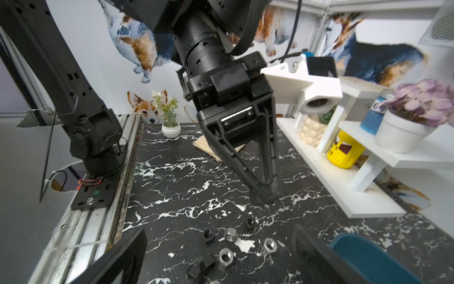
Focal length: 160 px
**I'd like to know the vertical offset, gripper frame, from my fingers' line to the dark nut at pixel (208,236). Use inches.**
7.5 inches down

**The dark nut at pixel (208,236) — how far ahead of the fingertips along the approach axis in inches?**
about 5.3 inches

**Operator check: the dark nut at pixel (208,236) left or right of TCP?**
left

